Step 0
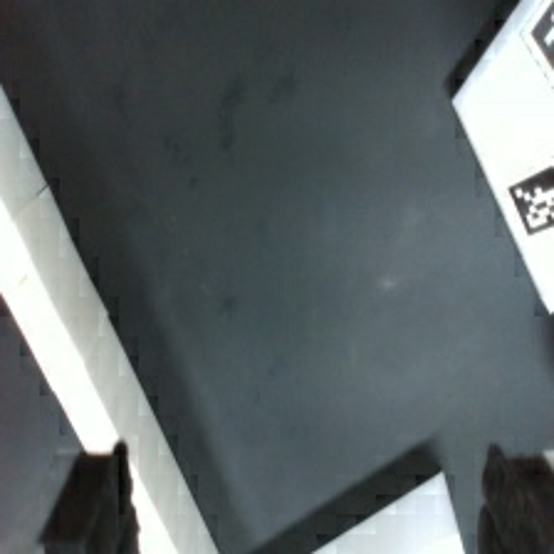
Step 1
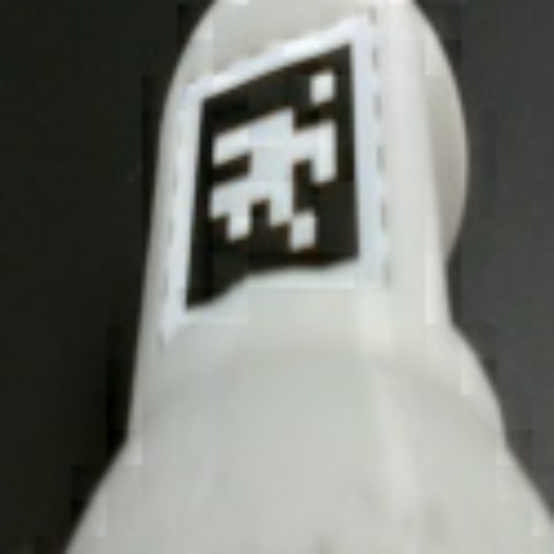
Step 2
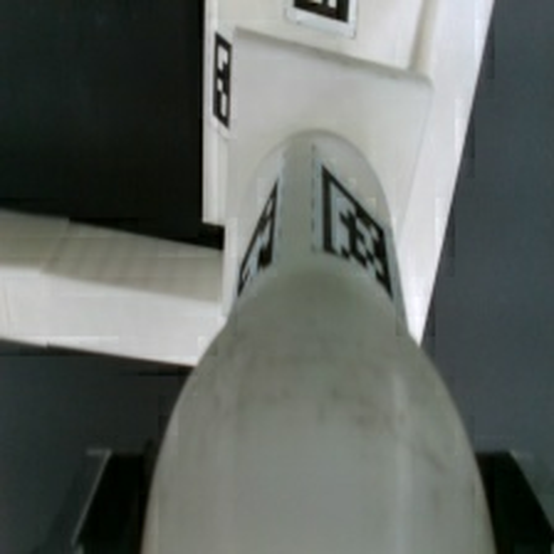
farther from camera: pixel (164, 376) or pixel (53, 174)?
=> Pixel (164, 376) is the more distant one.
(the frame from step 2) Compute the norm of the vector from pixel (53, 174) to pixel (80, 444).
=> Just about 9.4 cm.
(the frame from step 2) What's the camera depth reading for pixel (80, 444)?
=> The depth is 23.0 cm.
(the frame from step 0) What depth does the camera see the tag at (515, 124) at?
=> 17.7 cm.
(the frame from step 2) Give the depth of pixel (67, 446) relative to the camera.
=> I'd say 23.0 cm.
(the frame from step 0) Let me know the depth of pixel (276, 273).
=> The camera is 22.0 cm from pixel (276, 273).
